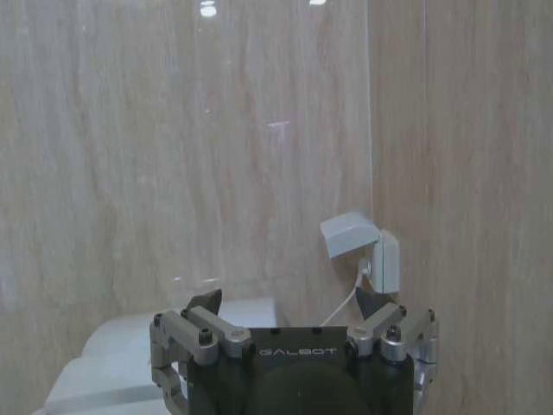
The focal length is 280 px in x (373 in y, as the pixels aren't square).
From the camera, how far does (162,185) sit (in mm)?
708

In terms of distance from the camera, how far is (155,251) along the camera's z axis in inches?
28.83

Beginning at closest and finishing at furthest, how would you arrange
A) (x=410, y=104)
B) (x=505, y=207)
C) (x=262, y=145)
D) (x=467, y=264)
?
1. (x=505, y=207)
2. (x=467, y=264)
3. (x=410, y=104)
4. (x=262, y=145)

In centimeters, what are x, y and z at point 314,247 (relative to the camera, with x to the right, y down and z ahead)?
(9.1, 7.1, 74.9)

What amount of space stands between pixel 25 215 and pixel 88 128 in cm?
24.1

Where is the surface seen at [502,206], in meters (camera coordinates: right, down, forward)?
(0.267, -0.005, 0.336)

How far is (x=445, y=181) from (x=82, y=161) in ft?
2.599

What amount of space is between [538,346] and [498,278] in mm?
65

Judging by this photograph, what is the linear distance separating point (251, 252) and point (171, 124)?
1.017 ft

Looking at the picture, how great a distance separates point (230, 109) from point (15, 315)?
2.310ft

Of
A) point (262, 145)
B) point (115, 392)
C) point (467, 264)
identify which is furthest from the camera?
point (262, 145)

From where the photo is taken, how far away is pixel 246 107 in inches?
27.20

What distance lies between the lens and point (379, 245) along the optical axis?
606 millimetres

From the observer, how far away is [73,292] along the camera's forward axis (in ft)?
2.426

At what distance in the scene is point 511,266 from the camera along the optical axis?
0.327 m

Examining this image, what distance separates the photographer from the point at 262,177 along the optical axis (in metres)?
0.718

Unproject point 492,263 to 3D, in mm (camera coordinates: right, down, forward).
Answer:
(270, 49, 356)

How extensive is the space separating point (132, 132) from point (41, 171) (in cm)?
24.3

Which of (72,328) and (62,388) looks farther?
(72,328)

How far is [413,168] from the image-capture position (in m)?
0.527

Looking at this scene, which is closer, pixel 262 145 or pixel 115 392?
pixel 115 392

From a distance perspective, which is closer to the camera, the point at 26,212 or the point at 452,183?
the point at 452,183

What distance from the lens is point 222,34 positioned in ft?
2.183
